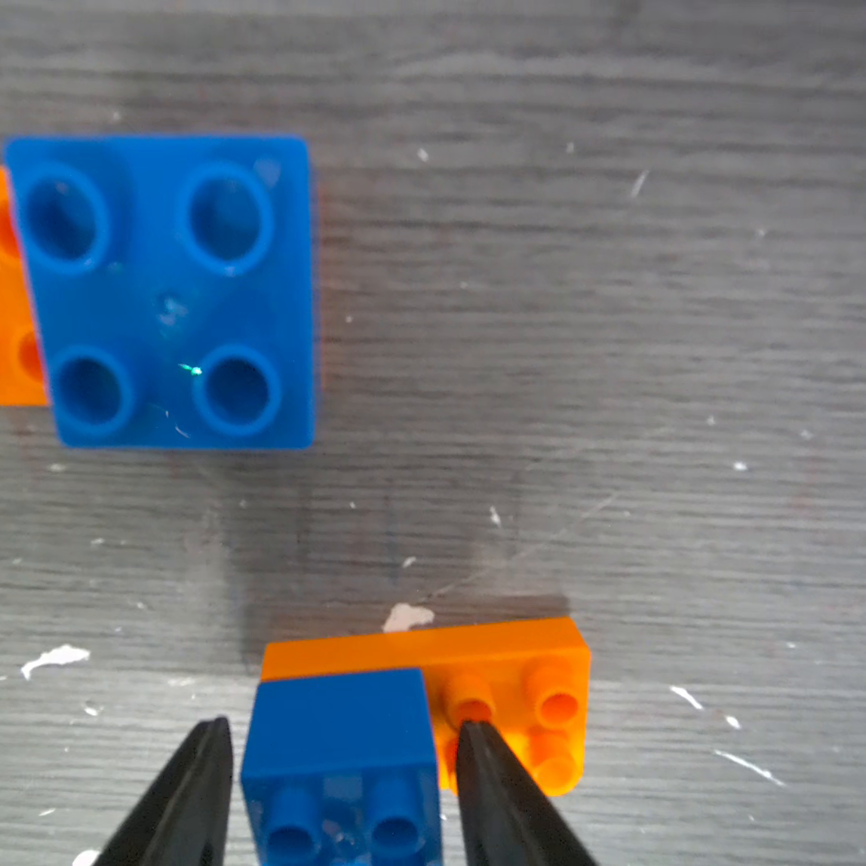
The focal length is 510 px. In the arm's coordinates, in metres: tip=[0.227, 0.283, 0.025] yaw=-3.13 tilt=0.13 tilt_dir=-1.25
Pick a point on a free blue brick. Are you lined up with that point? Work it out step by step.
Free blue brick: pixel (337, 775)
Going straight down, the gripper lands at: (366, 744)
Offset right in the image ≈ -0.004 m
Offset up in the image ≈ 0.007 m, after correcting for the viewing angle (in raw pixels, the point is below the landing spot)
Image right, in the arm's axes = (cos(yaw), sin(yaw)) = (cos(-3.13), sin(-3.13)) = (-1.000, -0.012)
Image up, in the arm's axes = (-sin(yaw), cos(yaw)) = (0.012, -1.000)
Move = offset right × image right + offset up × image up = -0.004 × (-1.000, -0.012) + 0.007 × (0.012, -1.000) = (0.004, -0.007) m
Goal = tip + move = (0.227, 0.283) + (0.004, -0.007) = (0.231, 0.276) m
Distance to move = √(0.004² + (-0.007)²) = 0.008 m
Lined up (within 0.02 m)? 0.008 < 0.02, so yes
